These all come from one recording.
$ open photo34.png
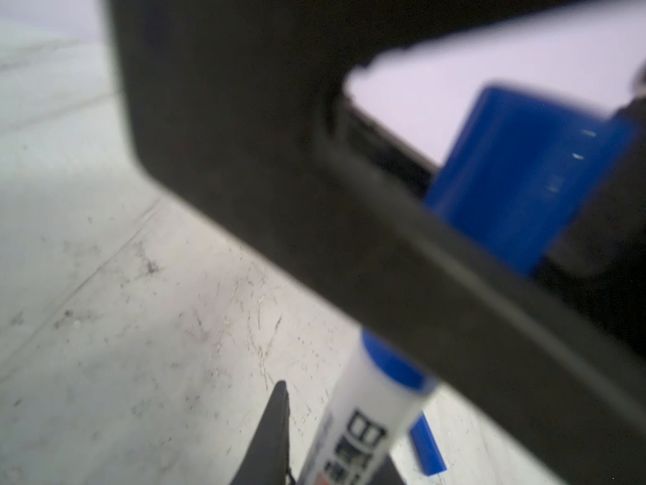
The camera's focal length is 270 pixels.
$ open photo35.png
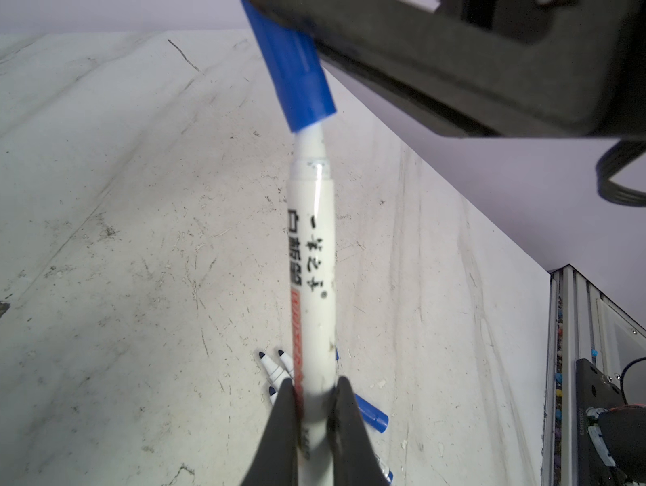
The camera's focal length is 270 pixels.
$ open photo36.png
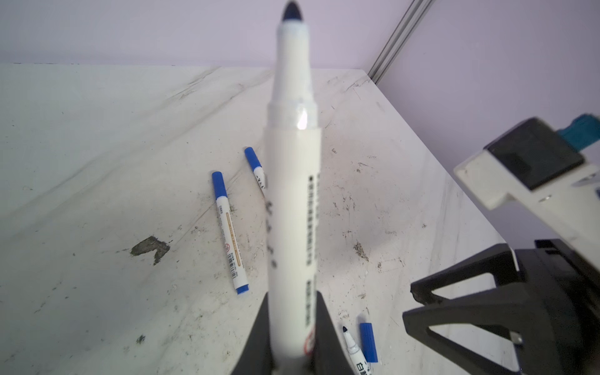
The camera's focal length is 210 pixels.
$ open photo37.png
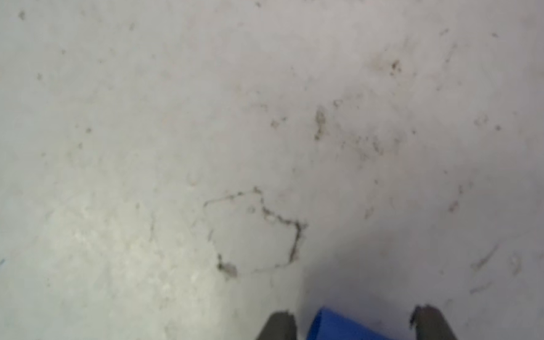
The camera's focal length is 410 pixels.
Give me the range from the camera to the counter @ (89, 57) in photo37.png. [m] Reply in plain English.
Along the camera's viewing axis, the counter @ (89, 57) in photo37.png is 0.106 meters out.
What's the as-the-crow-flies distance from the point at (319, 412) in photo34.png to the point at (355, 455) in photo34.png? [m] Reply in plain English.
Taking depth into account, the point at (319, 412) in photo34.png and the point at (355, 455) in photo34.png are 0.023 meters apart.
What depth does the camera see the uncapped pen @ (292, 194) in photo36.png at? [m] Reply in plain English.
The depth of the uncapped pen @ (292, 194) in photo36.png is 0.048 meters.
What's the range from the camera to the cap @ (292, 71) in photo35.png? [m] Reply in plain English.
The camera is separated from the cap @ (292, 71) in photo35.png by 0.067 meters.
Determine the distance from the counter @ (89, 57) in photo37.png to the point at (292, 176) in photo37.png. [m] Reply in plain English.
The estimated distance from the point at (292, 176) in photo37.png to the counter @ (89, 57) in photo37.png is 0.055 meters.
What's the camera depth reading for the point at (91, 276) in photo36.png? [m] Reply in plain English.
From where the picture was taken, the point at (91, 276) in photo36.png is about 0.189 meters away.
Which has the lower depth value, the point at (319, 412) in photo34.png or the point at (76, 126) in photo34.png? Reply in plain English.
Out of the point at (319, 412) in photo34.png and the point at (76, 126) in photo34.png, closest to the camera is the point at (319, 412) in photo34.png.
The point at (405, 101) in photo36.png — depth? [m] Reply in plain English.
By my estimate, the point at (405, 101) in photo36.png is 0.596 meters from the camera.
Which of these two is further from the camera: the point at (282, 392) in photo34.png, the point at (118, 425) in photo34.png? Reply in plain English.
In terms of distance to the camera, between the point at (282, 392) in photo34.png and the point at (118, 425) in photo34.png the larger belongs to the point at (118, 425) in photo34.png.
